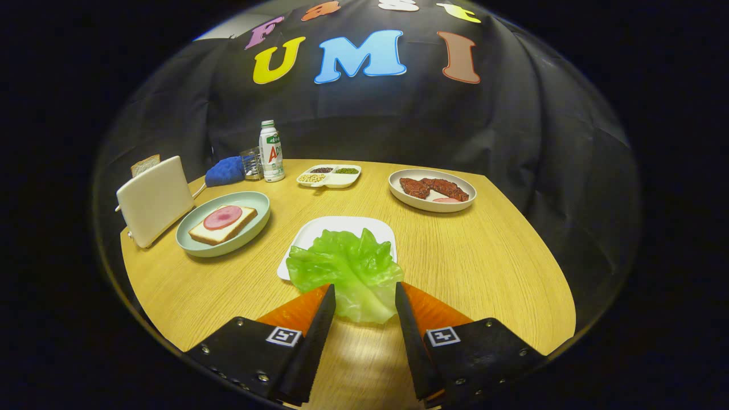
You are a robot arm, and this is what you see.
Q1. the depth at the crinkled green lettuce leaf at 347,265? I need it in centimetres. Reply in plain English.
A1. The distance between the camera and the crinkled green lettuce leaf at 347,265 comes out to 16.8 centimeters.

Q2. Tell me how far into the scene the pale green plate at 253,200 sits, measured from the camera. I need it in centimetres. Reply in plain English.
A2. In this image, the depth of the pale green plate at 253,200 is roughly 34.3 centimeters.

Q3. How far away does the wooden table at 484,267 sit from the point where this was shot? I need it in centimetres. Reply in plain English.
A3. The distance between the lens and the wooden table at 484,267 is 20.8 centimeters.

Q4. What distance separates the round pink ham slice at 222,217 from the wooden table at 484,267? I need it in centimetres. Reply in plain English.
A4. A string stretched from the round pink ham slice at 222,217 to the wooden table at 484,267 would measure 43.3 centimeters.

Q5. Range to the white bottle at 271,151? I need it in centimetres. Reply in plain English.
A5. The camera sees the white bottle at 271,151 at a depth of 44.9 centimeters.

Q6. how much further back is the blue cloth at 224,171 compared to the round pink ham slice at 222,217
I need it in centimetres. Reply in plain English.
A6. The depth of the blue cloth at 224,171 exceeds that of the round pink ham slice at 222,217 by 20.2 centimeters.

